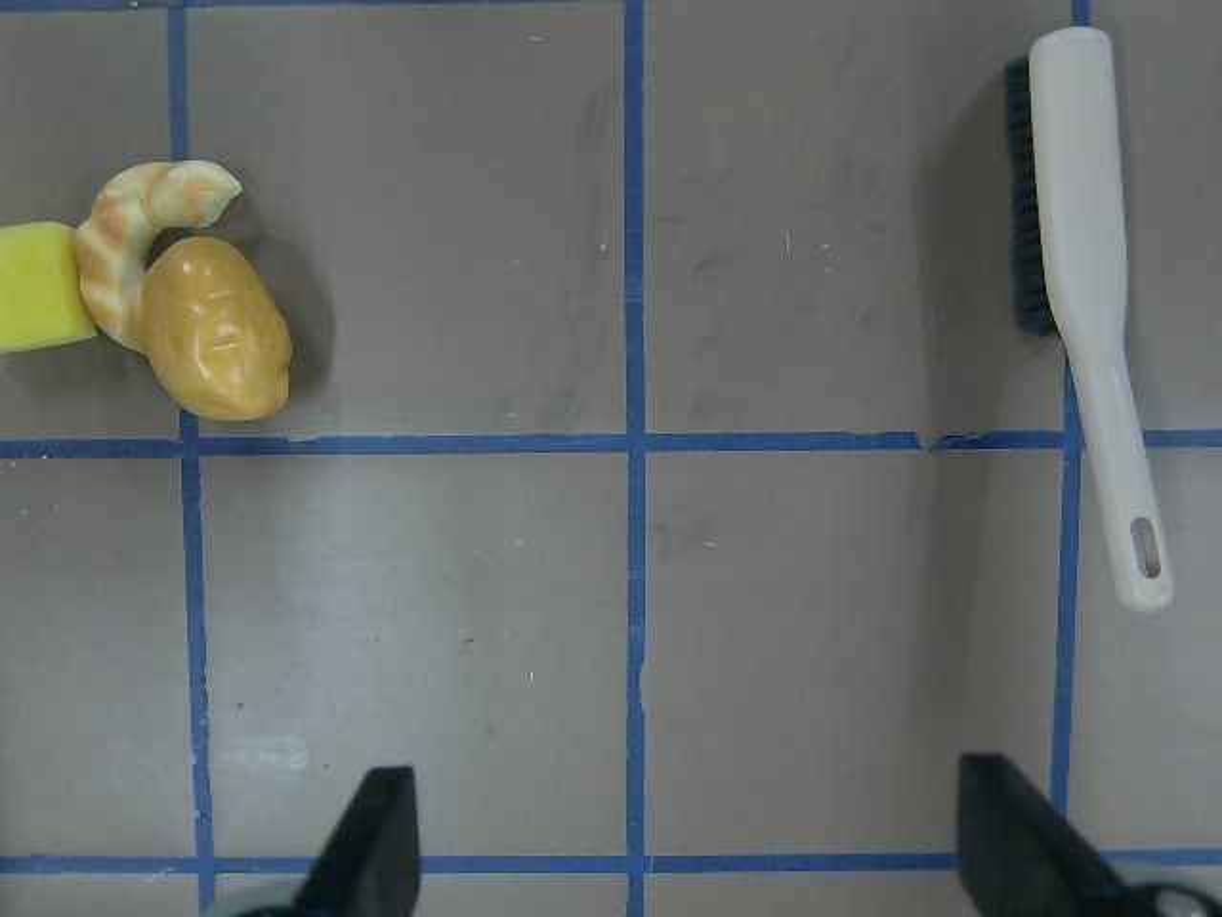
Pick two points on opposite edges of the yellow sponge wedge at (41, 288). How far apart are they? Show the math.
True size: about 6.2 cm
Edges: (34, 225), (49, 346)
Size in pixels = sqrt((49 - 34)^2 + (346 - 225)^2) = 122 px
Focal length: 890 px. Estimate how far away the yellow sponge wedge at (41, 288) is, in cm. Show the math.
Distance = focal length * true size / size in pixels = 890 * 6.2 / 122 = 45.2 cm
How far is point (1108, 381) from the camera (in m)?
0.42
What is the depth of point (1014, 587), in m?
0.49
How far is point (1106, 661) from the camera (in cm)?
49.2
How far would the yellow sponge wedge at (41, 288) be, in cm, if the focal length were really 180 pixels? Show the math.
Distance = focal length * true size / size in pixels = 180 * 6.2 / 122 = 9.1 cm
